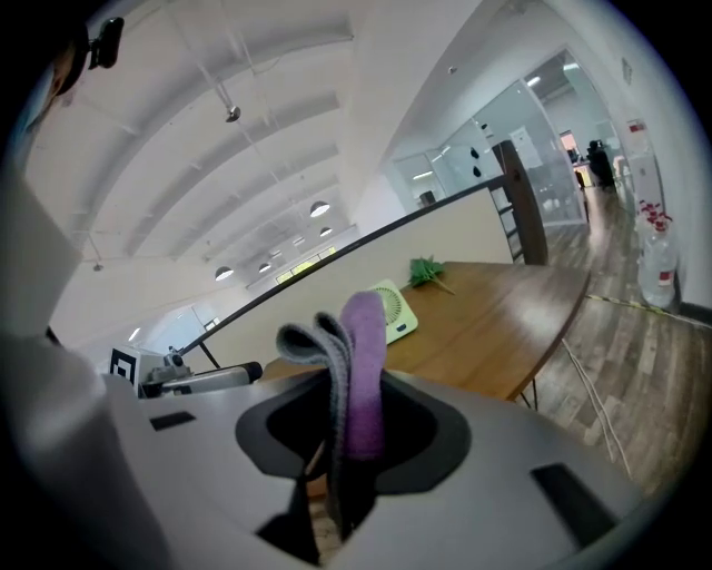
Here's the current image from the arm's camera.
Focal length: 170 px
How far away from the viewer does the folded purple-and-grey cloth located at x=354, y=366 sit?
Approx. 0.09 m
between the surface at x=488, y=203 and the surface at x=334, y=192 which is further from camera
The surface at x=334, y=192
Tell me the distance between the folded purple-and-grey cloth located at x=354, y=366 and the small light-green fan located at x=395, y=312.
Approx. 0.36 m
